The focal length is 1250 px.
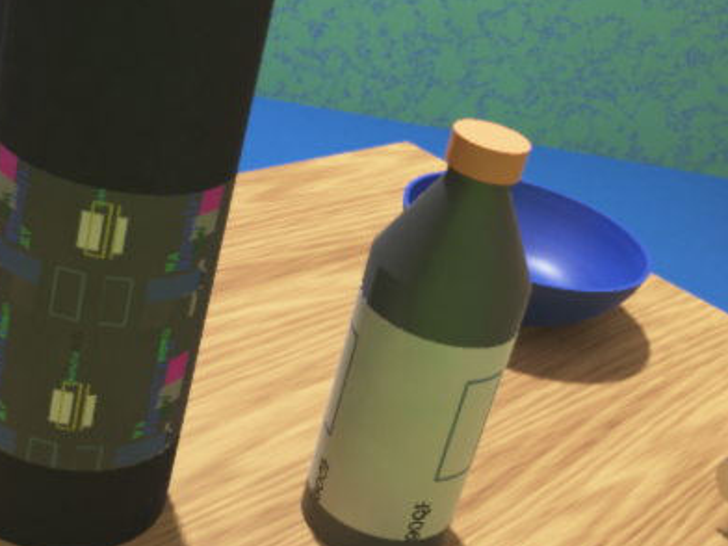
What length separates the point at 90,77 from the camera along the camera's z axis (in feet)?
1.30

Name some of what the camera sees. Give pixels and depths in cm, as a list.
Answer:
- bottle [422, 359]: 47.8 cm

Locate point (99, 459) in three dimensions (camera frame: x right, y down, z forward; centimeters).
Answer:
(-9.9, 7.0, 46.6)

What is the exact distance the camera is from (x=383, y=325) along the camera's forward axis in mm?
482

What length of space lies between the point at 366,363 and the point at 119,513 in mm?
112

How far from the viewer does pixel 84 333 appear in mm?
439

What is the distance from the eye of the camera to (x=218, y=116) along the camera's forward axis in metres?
0.42

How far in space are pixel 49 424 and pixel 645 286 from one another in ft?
1.66

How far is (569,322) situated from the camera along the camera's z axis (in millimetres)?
729

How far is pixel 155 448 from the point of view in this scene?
48.2 cm

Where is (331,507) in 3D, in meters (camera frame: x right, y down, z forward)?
(-0.014, 0.098, 0.520)

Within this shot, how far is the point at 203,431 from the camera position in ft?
1.89

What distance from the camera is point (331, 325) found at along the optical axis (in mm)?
696

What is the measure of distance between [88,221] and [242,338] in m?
0.25
